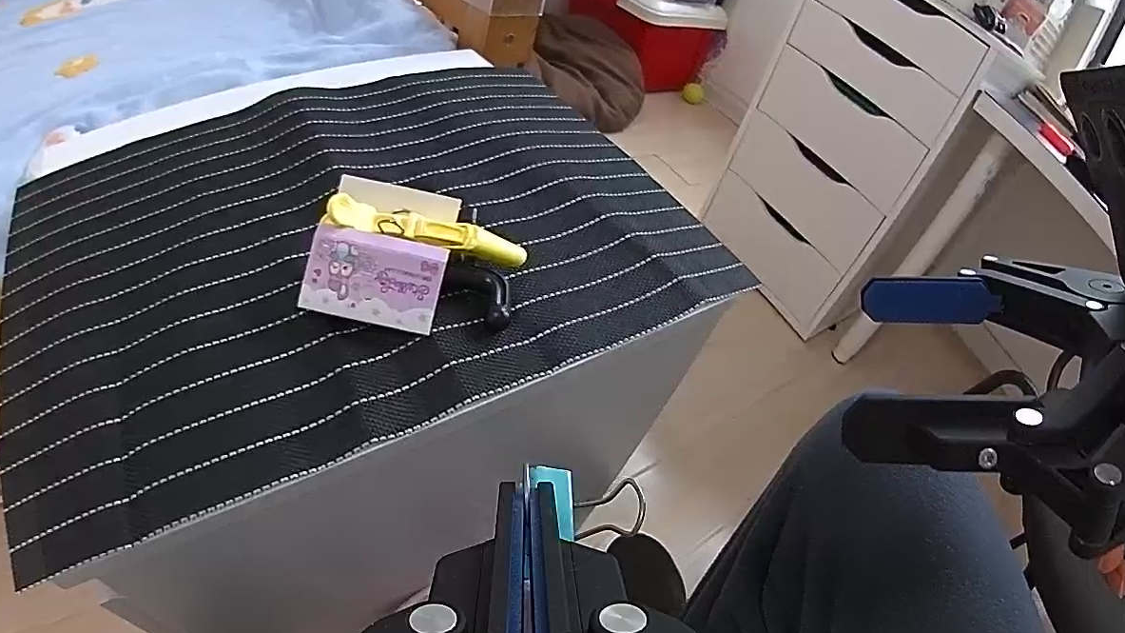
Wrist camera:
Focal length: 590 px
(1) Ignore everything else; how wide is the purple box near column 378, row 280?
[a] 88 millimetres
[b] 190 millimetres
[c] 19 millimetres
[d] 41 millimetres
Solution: d
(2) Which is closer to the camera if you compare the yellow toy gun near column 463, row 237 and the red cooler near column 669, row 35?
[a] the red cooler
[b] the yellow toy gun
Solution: b
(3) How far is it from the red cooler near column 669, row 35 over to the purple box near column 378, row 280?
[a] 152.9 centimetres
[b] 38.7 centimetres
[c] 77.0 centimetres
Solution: a
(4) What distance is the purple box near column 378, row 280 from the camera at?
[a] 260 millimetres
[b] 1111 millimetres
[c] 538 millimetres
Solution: a
